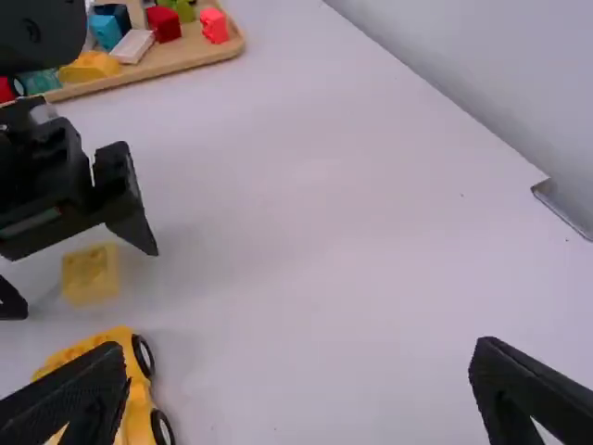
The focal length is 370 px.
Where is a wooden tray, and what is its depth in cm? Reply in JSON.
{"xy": [190, 51], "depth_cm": 46.4}
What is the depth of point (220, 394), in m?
0.223
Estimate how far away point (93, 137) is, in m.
0.370
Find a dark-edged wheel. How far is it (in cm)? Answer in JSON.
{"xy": [143, 352], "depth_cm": 21.9}
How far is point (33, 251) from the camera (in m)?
0.186
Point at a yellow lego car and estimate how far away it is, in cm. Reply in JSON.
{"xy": [145, 425], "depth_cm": 18.4}
